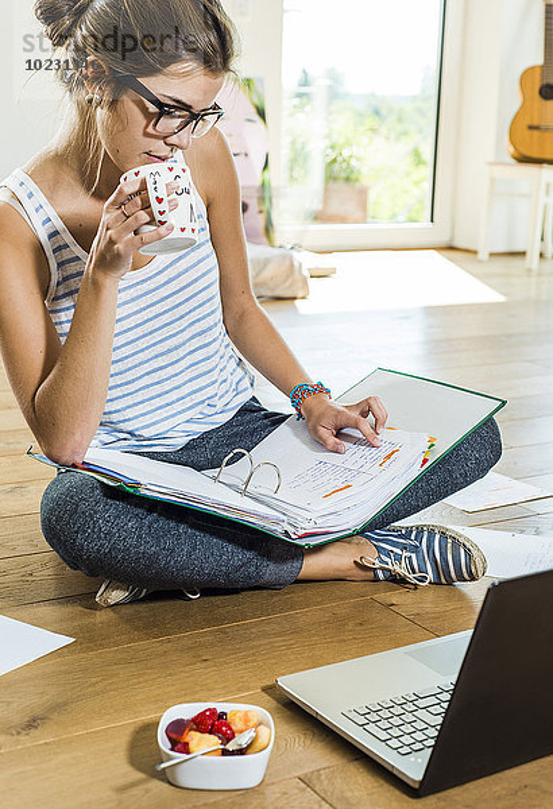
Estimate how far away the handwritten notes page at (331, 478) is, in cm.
143.0
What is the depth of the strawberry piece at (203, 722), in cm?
103.0
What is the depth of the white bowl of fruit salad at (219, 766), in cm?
101.9
